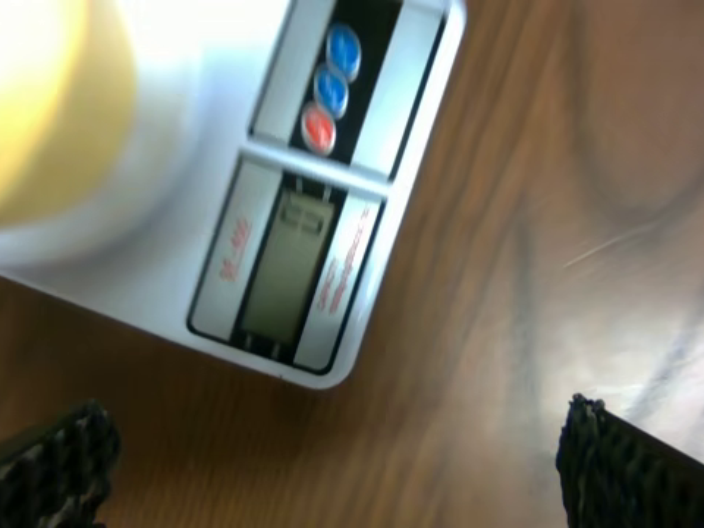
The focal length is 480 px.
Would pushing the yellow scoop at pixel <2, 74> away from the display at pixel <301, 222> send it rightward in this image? no
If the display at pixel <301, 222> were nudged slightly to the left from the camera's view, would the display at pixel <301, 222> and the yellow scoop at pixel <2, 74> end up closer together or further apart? closer together
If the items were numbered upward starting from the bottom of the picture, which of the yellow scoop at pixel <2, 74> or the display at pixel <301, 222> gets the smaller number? the display
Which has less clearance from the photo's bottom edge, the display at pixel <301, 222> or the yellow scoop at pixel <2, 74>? the display
